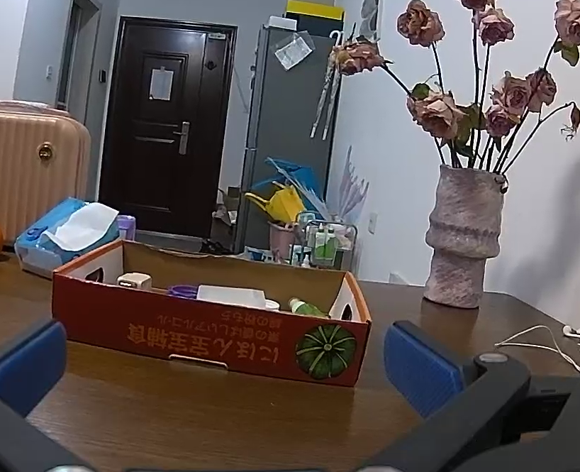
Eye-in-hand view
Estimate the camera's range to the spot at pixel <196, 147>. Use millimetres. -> About 5070 millimetres.
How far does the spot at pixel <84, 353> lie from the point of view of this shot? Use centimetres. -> About 49.1 centimetres.
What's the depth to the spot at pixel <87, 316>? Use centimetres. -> About 50.7 centimetres.
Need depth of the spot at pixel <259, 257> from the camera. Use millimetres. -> About 3271 millimetres.
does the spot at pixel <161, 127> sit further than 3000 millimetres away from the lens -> Yes.
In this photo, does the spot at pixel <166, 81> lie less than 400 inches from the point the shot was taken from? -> Yes.
